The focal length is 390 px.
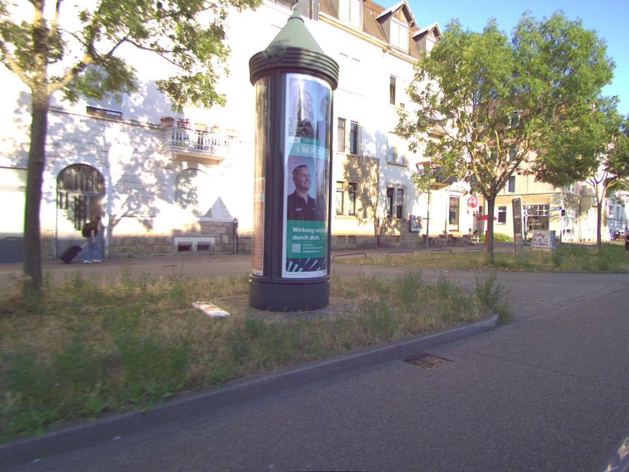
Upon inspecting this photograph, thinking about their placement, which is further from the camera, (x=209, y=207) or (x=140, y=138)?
(x=209, y=207)

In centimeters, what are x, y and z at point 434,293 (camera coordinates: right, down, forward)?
(255, 117, 815)

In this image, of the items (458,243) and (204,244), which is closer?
(204,244)

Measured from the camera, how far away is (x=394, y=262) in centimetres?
1496

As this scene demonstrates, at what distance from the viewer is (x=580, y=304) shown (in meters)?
7.98

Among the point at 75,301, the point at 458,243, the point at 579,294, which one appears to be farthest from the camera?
the point at 458,243

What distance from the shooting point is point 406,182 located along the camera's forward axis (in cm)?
2474

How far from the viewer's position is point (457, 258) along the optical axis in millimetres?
16384

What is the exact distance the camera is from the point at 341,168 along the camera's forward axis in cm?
2122

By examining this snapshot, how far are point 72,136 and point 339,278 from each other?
11.1 meters

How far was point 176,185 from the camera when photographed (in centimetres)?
1649

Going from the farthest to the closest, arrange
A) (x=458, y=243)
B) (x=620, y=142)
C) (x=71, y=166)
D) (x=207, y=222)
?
(x=458, y=243), (x=620, y=142), (x=207, y=222), (x=71, y=166)

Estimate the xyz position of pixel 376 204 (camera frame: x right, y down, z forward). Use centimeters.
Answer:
(368, -180, 2291)

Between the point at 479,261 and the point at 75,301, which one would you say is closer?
the point at 75,301

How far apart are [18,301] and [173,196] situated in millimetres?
10557

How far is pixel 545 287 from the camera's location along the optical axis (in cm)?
996

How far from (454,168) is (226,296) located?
45.3 feet

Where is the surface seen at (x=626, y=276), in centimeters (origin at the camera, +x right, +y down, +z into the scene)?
(1045, 130, 1259)

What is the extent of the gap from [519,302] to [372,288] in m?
3.14

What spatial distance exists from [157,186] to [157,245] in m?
2.27

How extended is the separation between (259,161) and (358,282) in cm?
403

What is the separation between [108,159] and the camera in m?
14.8

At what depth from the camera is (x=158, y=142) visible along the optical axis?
1580 cm
